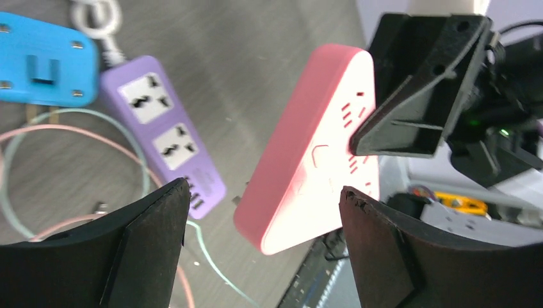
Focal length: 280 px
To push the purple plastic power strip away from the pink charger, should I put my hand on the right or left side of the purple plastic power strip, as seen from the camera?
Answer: Right.
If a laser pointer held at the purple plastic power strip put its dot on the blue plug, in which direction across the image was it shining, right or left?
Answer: Left.
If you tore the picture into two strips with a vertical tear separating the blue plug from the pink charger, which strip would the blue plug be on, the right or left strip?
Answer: Left.
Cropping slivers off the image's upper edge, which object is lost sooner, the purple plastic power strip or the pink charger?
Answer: The purple plastic power strip.
